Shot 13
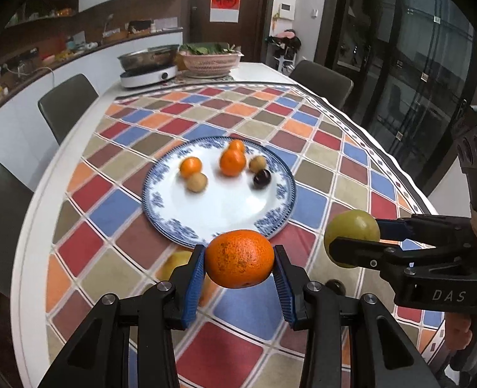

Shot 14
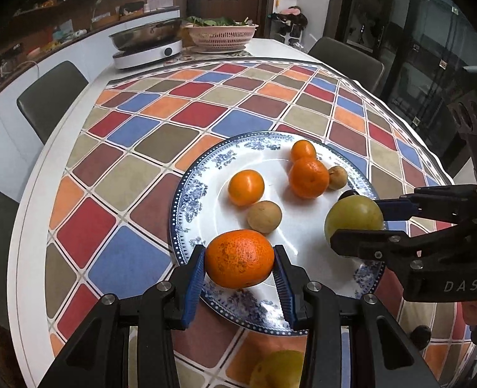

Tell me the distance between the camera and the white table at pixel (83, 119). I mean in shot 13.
0.450 metres
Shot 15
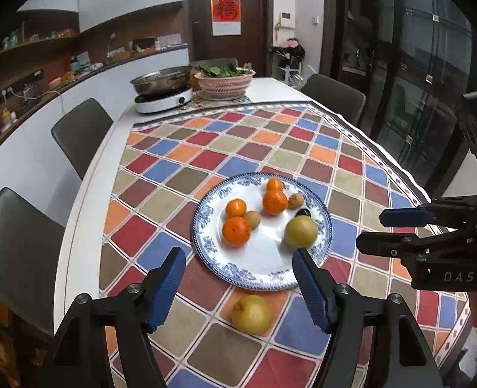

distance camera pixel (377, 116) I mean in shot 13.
1.127 metres
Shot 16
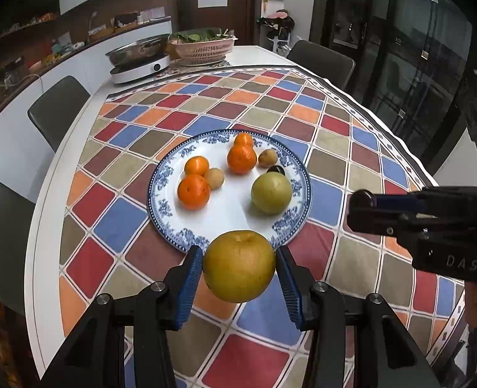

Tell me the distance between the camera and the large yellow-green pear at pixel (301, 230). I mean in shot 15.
0.242 metres
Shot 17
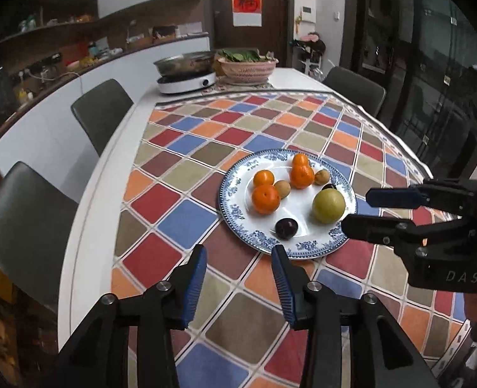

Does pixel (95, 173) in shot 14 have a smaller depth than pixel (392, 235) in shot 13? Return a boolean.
false
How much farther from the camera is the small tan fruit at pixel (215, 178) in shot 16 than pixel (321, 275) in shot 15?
0.156 metres
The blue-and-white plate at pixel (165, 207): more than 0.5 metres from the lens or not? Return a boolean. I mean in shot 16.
false
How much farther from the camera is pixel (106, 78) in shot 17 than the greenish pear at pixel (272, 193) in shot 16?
0.873 metres
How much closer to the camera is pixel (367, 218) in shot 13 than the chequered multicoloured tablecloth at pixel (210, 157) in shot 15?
0.305 metres
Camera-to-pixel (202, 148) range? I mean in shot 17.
0.397 metres
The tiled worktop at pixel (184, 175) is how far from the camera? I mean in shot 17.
0.338 metres
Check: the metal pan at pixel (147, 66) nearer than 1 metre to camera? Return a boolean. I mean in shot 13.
true
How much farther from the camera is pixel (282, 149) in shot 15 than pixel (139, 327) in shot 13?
0.400 metres
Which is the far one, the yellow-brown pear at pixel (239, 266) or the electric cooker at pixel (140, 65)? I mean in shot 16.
the electric cooker
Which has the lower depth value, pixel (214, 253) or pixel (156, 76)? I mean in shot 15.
pixel (214, 253)
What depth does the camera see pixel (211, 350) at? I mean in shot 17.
0.156 metres
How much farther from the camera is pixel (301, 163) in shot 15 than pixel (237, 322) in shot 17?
0.234 metres
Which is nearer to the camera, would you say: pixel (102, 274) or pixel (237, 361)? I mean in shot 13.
pixel (237, 361)
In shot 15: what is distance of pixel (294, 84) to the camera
1.809 metres
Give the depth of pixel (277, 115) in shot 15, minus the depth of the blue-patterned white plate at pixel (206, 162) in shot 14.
0.405 metres
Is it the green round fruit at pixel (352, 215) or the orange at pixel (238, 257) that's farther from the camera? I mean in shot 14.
the green round fruit
